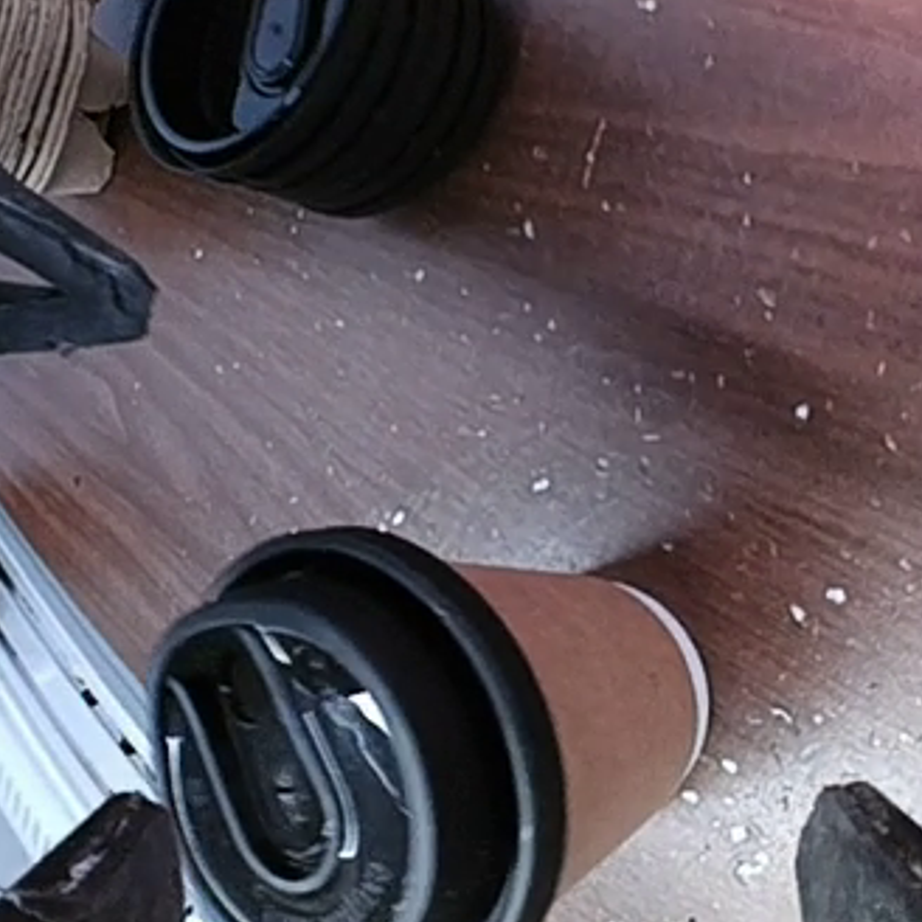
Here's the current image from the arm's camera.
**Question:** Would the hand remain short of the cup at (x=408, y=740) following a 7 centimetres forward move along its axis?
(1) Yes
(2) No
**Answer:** (2)

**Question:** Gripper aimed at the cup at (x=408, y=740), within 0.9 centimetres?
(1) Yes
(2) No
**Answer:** (2)

